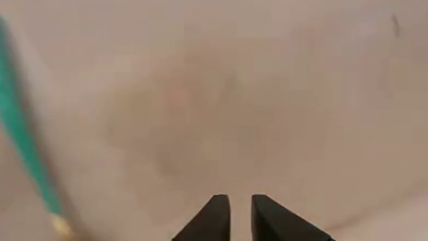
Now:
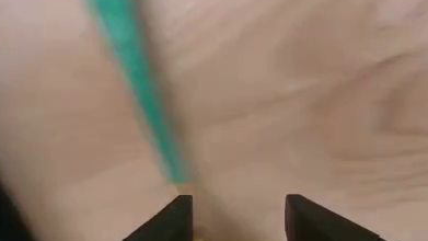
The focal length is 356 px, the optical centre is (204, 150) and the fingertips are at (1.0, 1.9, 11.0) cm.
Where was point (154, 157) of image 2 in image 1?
[39, 199]
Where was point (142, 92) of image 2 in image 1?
[25, 145]
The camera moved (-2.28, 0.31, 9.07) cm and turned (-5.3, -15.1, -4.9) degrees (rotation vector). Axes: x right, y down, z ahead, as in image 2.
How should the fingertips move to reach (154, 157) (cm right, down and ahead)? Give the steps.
In image 1: (39, 199)
Lens distortion: small, but the point shifts too little to triangulate reliably
Depth ≈ 13.2 cm
Right of the camera = (x - centre x) × depth / focal length = (154 - 204) × 13.2 / 356 = -1.9 cm
Down from the camera = (y - centre y) × depth / focal length = (157 - 150) × 13.2 / 356 = 0.3 cm
From the fingertips = (right, down, depth) - fingertips = (-1.9, 0.3, 13.2) - (1.0, 1.9, 11.0) = (-2.9, -1.6, 2.2) cm
Between the fingers? no
